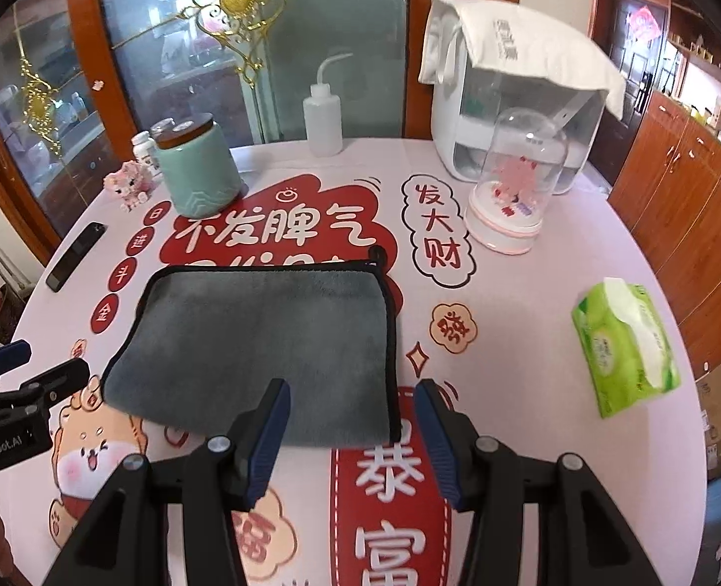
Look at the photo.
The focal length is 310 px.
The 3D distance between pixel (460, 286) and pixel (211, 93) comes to 597mm.
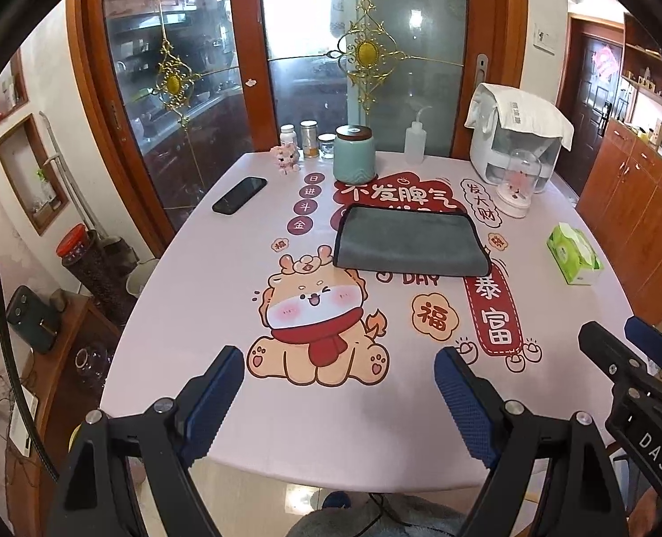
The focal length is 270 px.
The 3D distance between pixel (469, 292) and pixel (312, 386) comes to 313mm.
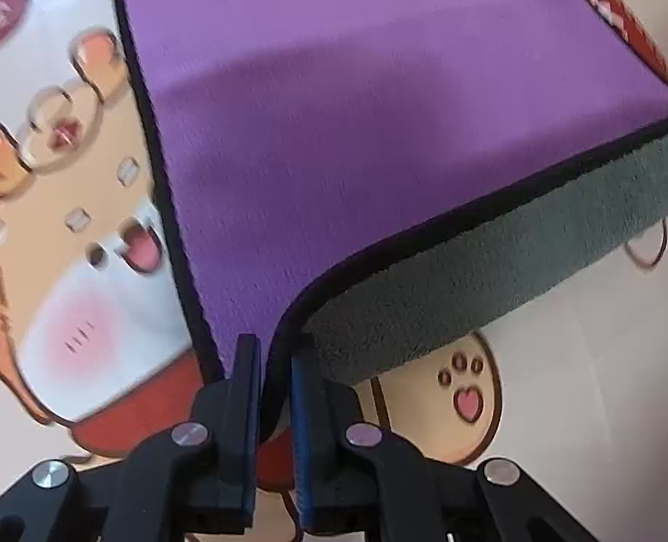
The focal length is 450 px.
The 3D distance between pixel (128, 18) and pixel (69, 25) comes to 41mm.
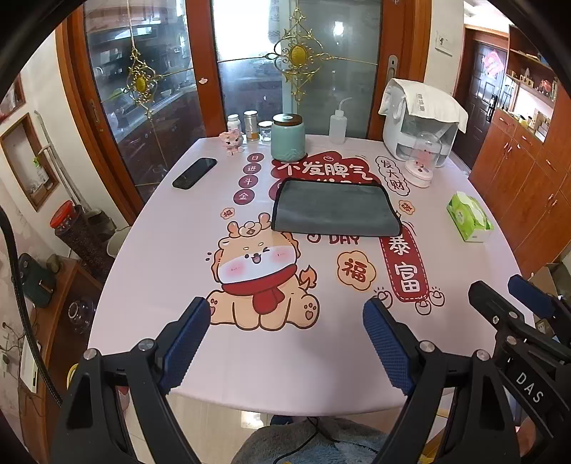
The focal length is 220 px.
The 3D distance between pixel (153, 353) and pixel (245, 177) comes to 601mm.
